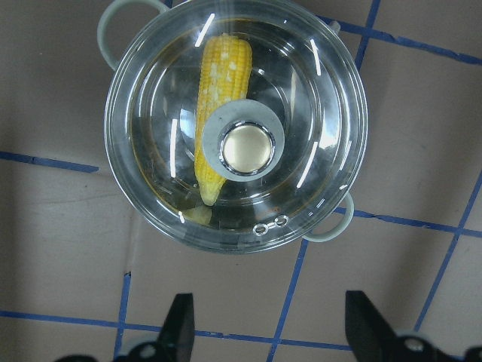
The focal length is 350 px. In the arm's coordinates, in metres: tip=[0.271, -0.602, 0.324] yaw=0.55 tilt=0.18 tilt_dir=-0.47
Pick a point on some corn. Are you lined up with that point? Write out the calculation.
Corn: at (228, 54)
Where the gripper would land: (229, 167)
Error right in the picture ≈ -0.003 m
Error up in the picture ≈ 0.133 m
Picture right, in the arm's axes = (cos(yaw), sin(yaw)) = (cos(0.55), sin(0.55)) = (0.853, 0.523)
Picture up, in the arm's axes = (-sin(yaw), cos(yaw)) = (-0.523, 0.853)
Move = error right × picture right + error up × picture up = -0.003 × (0.853, 0.523) + 0.133 × (-0.523, 0.853) = (-0.072, 0.112) m
Target = tip + move = (0.271, -0.602) + (-0.072, 0.112) = (0.199, -0.490) m
Length of the move = √((-0.072)² + 0.112²) = 0.133 m
Lined up (within 0.02 m)? 0.133 ≥ 0.02, so no
